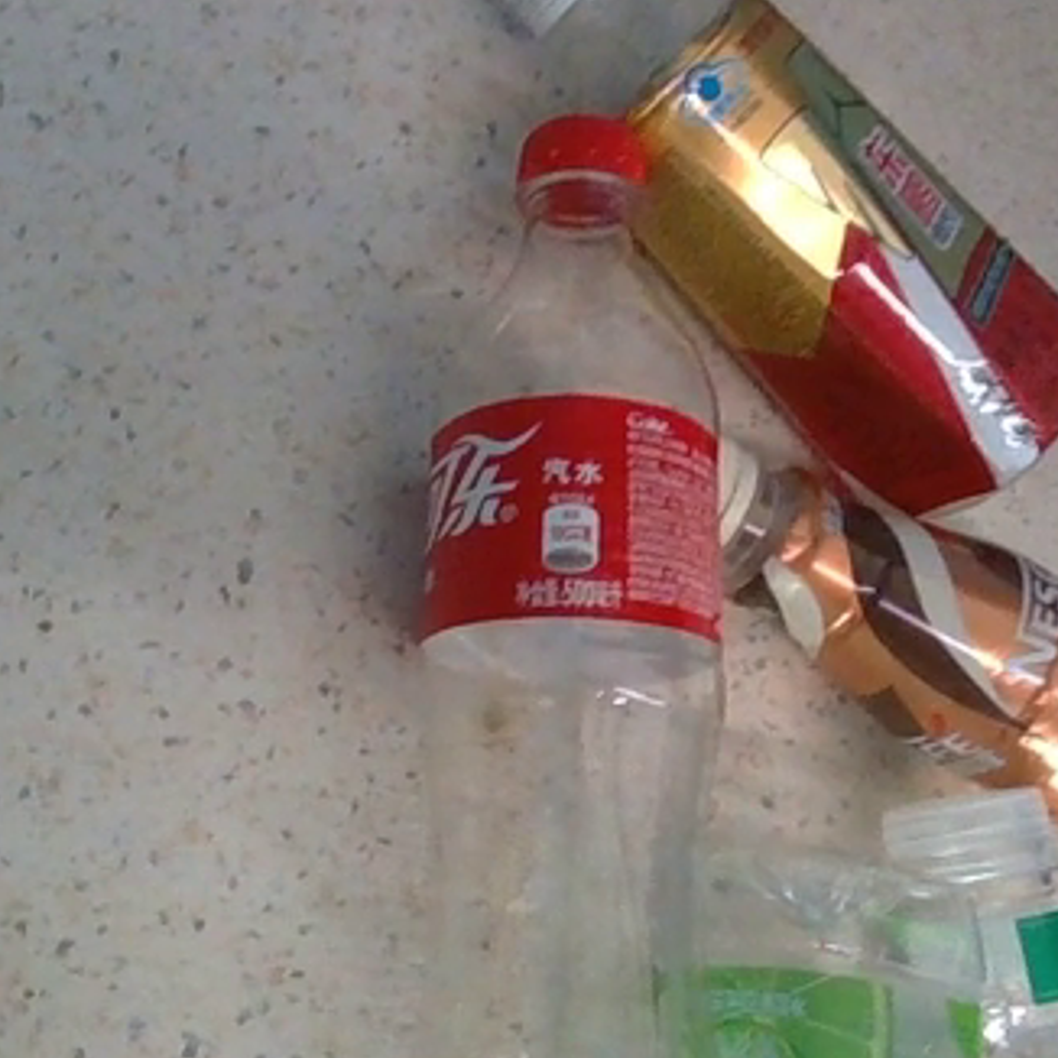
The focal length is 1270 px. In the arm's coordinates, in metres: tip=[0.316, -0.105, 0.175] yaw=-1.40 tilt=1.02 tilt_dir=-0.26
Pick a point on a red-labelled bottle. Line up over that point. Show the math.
Red-labelled bottle: pixel (576, 608)
Where the gripper would land: (32, 951)
Error right in the picture ≈ 0.073 m
Error up in the picture ≈ 0.060 m
Picture right, in the arm's axes = (cos(yaw), sin(yaw)) = (cos(-1.40), sin(-1.40)) = (0.170, -0.985)
Picture up, in the arm's axes = (-sin(yaw), cos(yaw)) = (0.985, 0.170)
Move = error right × picture right + error up × picture up = 0.073 × (0.170, -0.985) + 0.060 × (0.985, 0.170) = (0.072, -0.062) m
Goal = tip + move = (0.316, -0.105) + (0.072, -0.062) = (0.388, -0.167) m
Distance to move = √(0.072² + (-0.062)²) = 0.095 m
Lined up already (within 0.02 m)? 0.095 ≥ 0.02, so no
